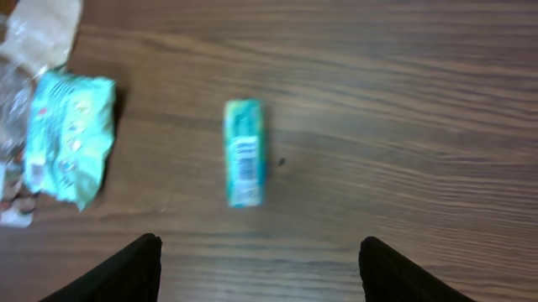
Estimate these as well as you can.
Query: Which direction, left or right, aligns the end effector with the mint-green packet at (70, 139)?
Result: Left.
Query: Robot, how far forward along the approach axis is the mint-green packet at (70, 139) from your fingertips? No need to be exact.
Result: 14 cm.
